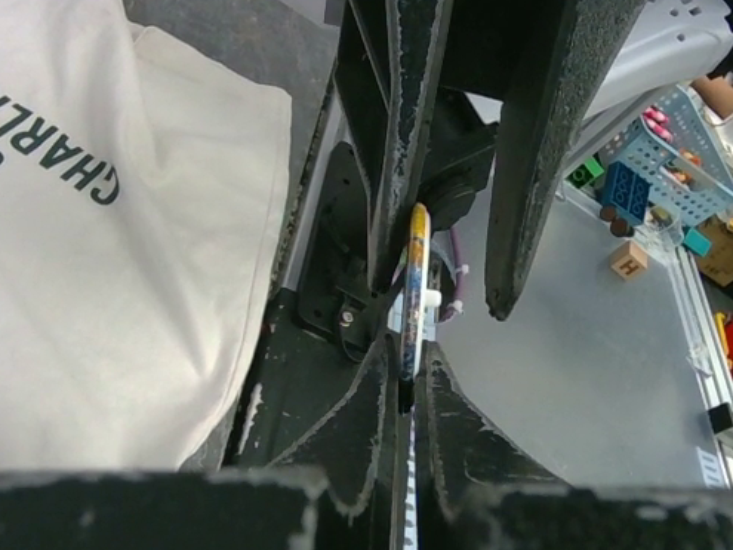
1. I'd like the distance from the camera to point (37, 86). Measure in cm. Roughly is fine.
42 cm.
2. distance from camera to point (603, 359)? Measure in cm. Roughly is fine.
It's about 62 cm away.
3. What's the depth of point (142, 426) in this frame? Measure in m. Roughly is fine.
0.33 m or so.
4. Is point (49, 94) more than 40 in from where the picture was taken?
nope
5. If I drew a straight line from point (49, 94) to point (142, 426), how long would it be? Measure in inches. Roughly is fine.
About 9 in.
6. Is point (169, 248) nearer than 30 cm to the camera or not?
nope
